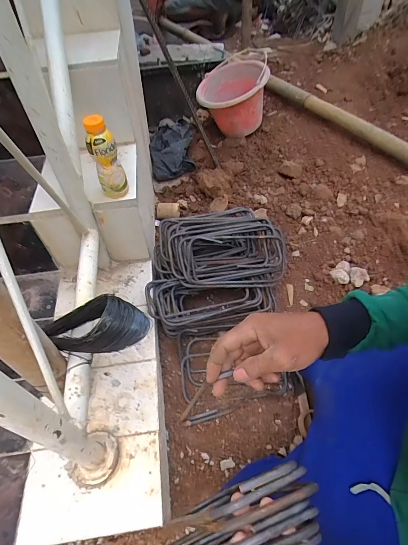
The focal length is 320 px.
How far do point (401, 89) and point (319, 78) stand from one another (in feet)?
1.137

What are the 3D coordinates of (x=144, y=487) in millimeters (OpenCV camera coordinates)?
(-107, 384, 572)

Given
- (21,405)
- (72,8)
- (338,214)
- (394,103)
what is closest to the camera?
(21,405)

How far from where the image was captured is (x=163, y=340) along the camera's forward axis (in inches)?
31.60

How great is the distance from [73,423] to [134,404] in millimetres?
180

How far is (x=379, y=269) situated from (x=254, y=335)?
691mm

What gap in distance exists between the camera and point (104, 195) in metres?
0.752

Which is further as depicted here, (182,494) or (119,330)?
(182,494)

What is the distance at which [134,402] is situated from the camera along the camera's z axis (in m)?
0.663

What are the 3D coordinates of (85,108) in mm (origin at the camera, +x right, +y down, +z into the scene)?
(-290, -403, 785)

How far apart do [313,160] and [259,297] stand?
682 mm

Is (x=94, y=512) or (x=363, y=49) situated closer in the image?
(x=94, y=512)

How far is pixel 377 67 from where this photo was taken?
4.575 ft

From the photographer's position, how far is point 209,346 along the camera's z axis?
81.0 centimetres

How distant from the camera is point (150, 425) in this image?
63.5 centimetres

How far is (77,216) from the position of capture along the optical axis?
2.371 feet

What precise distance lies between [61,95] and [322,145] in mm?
935

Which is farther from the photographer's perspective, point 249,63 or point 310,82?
point 310,82

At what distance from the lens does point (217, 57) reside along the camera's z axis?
1.444 m

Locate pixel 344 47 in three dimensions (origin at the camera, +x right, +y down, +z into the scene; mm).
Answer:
(665, -1063, 1511)

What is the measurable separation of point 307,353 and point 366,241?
73.5 centimetres

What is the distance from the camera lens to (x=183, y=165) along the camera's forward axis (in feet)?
3.983

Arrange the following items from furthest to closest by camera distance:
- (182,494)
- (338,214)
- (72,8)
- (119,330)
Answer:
(338,214), (72,8), (182,494), (119,330)
